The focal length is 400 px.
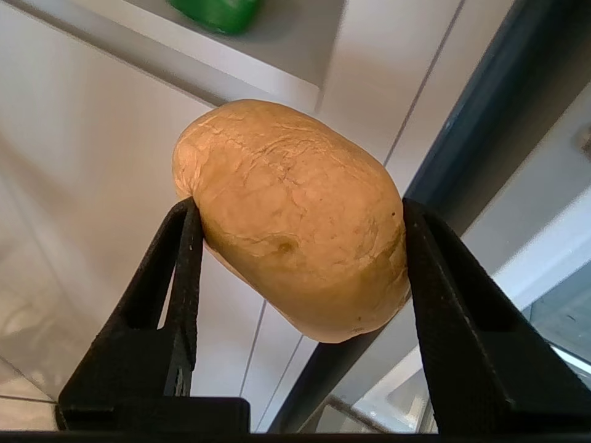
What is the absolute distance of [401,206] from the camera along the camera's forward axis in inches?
4.42

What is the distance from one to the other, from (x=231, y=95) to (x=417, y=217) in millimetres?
218

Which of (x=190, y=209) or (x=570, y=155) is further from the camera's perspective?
(x=570, y=155)

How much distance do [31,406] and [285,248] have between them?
1252mm

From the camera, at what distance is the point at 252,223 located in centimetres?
10.4

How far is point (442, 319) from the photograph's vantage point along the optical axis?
0.287 ft

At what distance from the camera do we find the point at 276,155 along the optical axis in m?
0.108

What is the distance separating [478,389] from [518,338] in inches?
0.48

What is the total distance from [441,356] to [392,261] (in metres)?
0.029

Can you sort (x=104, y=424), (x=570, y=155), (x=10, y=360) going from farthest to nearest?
1. (x=10, y=360)
2. (x=570, y=155)
3. (x=104, y=424)

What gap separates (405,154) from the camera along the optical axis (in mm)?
241

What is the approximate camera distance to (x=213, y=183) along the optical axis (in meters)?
0.111

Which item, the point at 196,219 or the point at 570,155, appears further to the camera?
the point at 570,155

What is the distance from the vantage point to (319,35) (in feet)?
0.855

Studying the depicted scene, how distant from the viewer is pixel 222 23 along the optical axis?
246 mm

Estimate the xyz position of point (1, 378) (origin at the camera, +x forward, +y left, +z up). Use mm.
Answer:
(1041, 815, -437)

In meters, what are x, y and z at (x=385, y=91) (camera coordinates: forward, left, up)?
(0.221, -0.049, 0.071)

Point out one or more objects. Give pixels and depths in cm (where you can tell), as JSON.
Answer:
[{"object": "pepper", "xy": [219, 11]}, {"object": "potato", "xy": [293, 215], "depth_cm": 10.2}]
